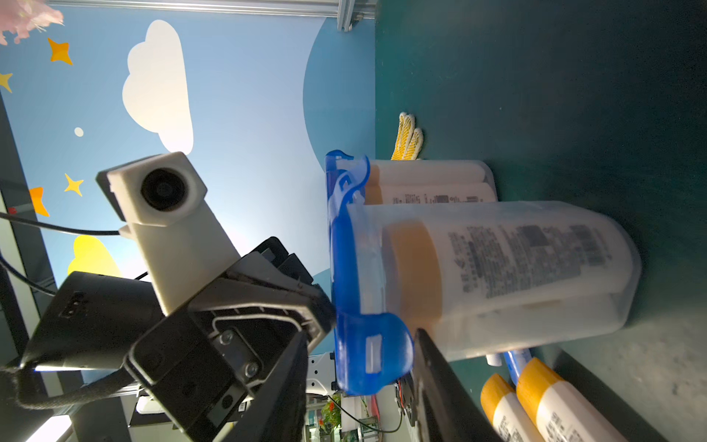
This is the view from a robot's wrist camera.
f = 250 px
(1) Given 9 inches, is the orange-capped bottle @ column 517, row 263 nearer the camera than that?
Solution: yes
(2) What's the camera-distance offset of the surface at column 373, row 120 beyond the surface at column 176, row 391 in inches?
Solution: 23.2 inches
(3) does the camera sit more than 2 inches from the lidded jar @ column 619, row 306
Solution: yes
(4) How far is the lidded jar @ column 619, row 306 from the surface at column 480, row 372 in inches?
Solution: 6.5 inches
